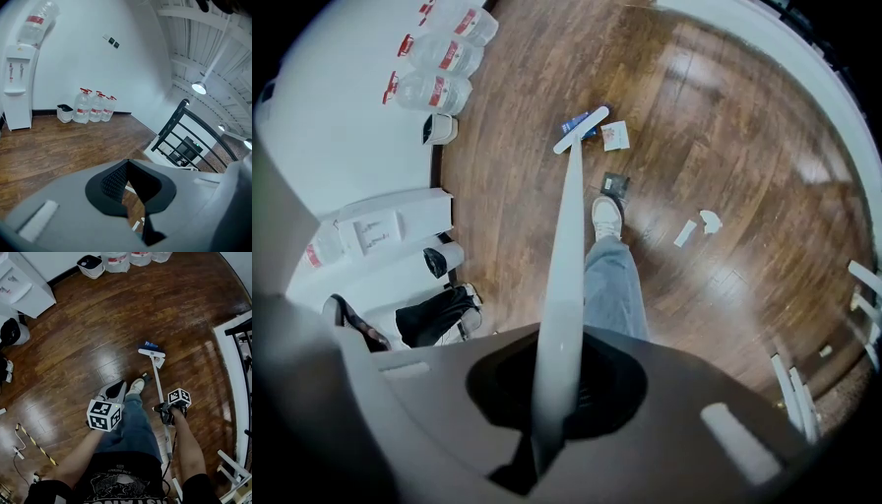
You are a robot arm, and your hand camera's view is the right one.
- depth at the surface at (660, 292) (mm): 557
- distance camera to the surface at (514, 308) (mm): 1106
- distance between the surface at (509, 208) and the surface at (514, 308) (mm): 786
- real distance the surface at (531, 272) to the surface at (660, 292) (mm): 669
- viewer distance to the surface at (531, 272) (mm): 852
- Distance (the surface at (680, 157), the surface at (453, 244)) (mm): 1592
